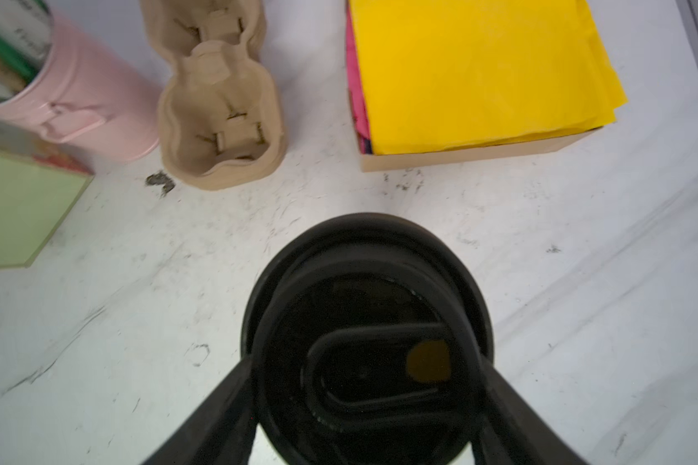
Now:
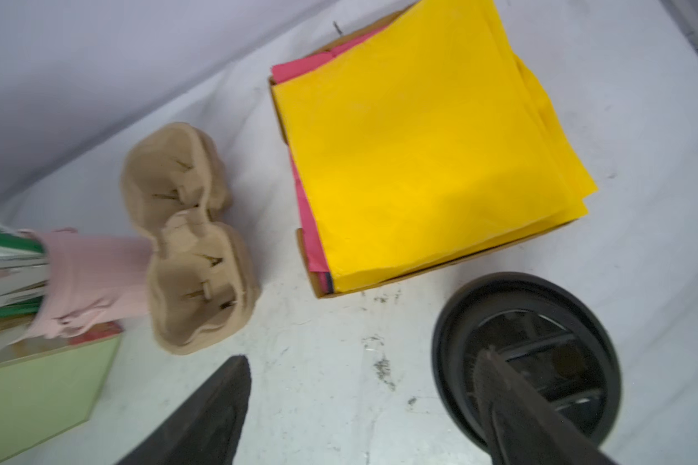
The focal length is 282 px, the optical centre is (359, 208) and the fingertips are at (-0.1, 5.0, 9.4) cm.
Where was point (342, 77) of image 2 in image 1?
out of view
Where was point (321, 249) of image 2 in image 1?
[367, 114]
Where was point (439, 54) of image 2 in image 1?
out of view
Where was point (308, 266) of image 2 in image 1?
[355, 124]
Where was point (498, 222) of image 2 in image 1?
[537, 119]
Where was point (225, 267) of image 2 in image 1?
[246, 119]
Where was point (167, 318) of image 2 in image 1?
[180, 148]
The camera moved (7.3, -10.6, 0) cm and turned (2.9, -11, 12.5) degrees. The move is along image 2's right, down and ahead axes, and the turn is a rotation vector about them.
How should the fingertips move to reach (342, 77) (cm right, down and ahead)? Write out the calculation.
Match in image 1: out of view, so can't triangulate
Estimated depth ≈ 26.5 cm
Right of the camera ≈ -1.6 cm
Down from the camera ≈ -11.6 cm
From the fingertips = (right, down, depth) − fingertips = (-1.6, -11.6, 26.5) − (-0.1, 5.0, 9.4) = (-1.5, -16.6, 17.1) cm
Between the fingers? no
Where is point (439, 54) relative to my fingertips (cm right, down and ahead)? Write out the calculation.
Match in image 1: out of view, so can't triangulate
Estimated depth ≈ 24.1 cm
Right of the camera ≈ 6.8 cm
Down from the camera ≈ -12.4 cm
From the fingertips = (right, down, depth) − fingertips = (6.8, -12.4, 24.1) − (-0.1, 5.0, 9.4) = (6.9, -17.4, 14.7) cm
Between the fingers? no
